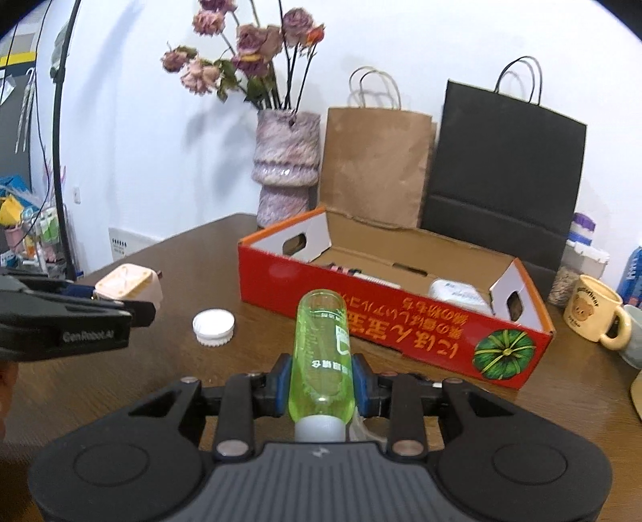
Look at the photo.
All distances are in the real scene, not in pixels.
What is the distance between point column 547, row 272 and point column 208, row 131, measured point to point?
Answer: 84.7cm
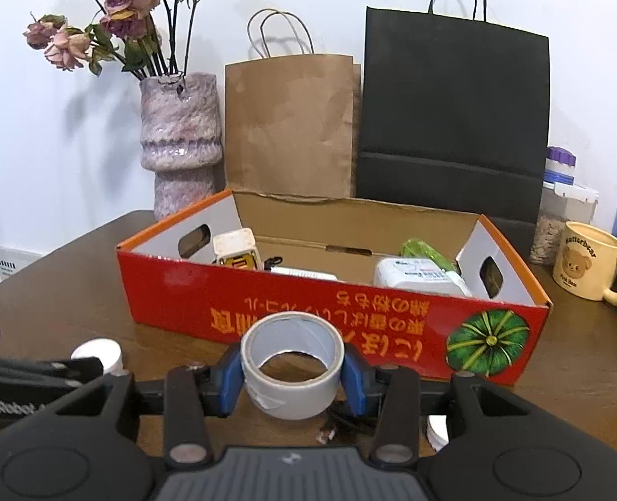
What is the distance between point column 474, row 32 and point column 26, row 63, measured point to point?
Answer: 101.4cm
